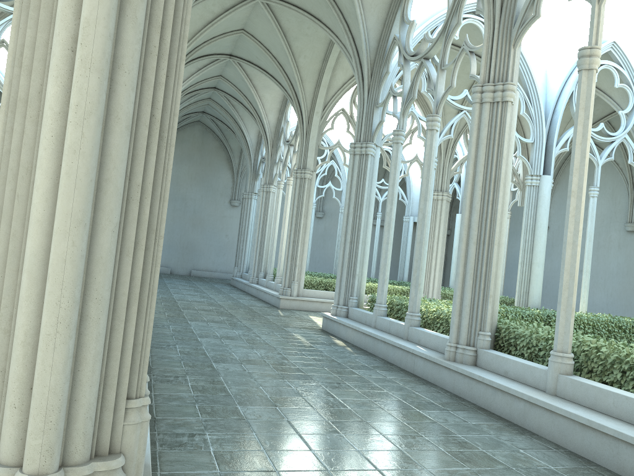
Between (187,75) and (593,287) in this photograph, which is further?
(593,287)

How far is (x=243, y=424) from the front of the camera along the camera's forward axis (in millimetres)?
4764

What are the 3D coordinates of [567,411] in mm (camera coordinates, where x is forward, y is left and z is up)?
(5079, -2317, -1607)

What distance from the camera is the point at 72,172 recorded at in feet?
6.76

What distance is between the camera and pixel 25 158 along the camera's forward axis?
7.16 ft

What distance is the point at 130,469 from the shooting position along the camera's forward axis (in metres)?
2.35

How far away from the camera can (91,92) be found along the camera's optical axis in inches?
81.9

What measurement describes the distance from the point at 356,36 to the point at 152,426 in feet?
31.1

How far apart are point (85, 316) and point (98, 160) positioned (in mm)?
612

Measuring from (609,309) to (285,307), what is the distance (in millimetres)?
12898

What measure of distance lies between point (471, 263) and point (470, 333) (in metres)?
0.92

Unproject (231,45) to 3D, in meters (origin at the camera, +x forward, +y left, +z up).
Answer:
(16.92, 2.64, 5.93)

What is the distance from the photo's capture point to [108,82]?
7.13ft

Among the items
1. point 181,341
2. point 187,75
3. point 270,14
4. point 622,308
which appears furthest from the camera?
point 622,308

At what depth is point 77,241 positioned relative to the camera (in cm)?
207

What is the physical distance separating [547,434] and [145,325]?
176 inches

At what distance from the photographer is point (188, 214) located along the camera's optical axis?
2759 centimetres

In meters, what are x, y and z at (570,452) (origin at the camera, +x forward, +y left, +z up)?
(5.00, -2.31, -1.95)

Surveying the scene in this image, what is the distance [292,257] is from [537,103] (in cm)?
764

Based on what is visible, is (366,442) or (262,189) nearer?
(366,442)

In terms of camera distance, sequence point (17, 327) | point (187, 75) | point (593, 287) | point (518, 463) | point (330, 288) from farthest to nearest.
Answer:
point (593, 287) > point (187, 75) > point (330, 288) > point (518, 463) > point (17, 327)

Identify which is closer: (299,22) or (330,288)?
(299,22)

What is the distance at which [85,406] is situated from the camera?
2.16m
